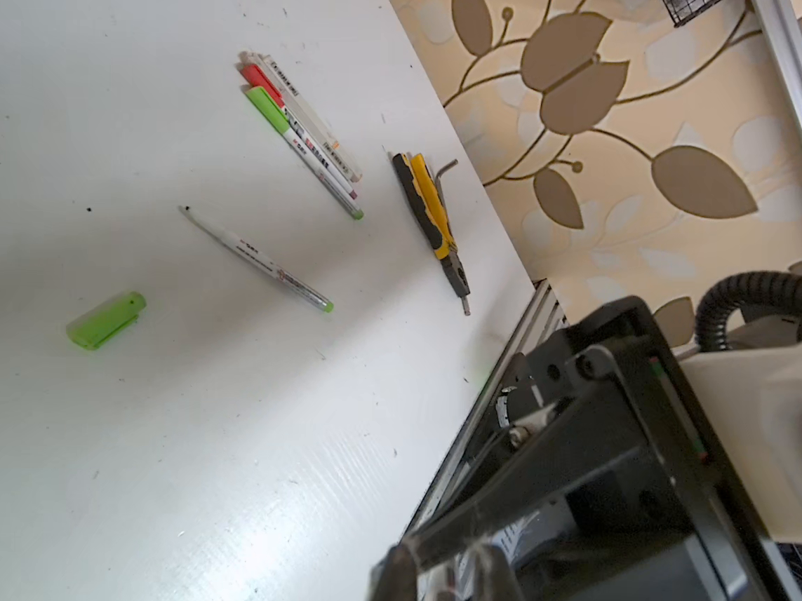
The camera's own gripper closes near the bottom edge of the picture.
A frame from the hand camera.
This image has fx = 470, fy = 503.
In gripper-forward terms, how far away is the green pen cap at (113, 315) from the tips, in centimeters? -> 18.1 centimeters
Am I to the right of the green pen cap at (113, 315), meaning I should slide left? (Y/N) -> Y
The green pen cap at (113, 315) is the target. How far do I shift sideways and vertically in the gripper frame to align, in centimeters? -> left: 19.0 centimeters and down: 3.9 centimeters
